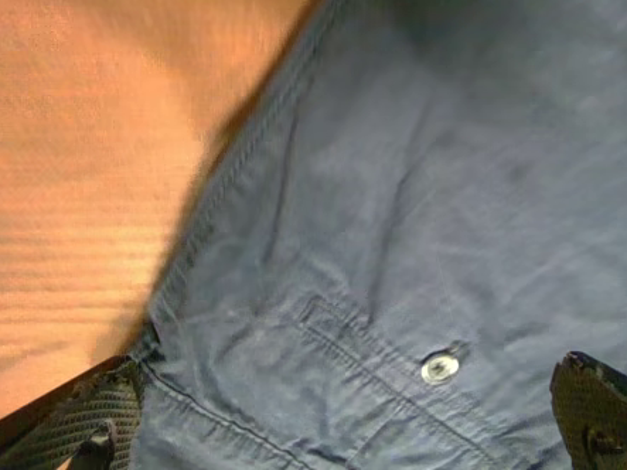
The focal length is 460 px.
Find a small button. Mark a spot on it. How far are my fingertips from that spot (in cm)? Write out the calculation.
Where the fingertips would meet: at (344, 378), depth: about 9.5 cm
Small button: at (440, 364), depth: about 22.4 cm
Ahead = object depth - fingertip depth = 22.4 - 9.5 = 12.9 cm
Right of the fingertips: about 4.6 cm
Down from the fingertips: about 3.9 cm
Straight-line distance = sqrt(ahead^2 + right^2 + down^2) = sqrt(12.9^2 + 4.6^2 + 3.9^2) = 14.2 cm
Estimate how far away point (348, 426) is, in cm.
23.2
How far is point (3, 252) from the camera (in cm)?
18.1
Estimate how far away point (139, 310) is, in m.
0.20
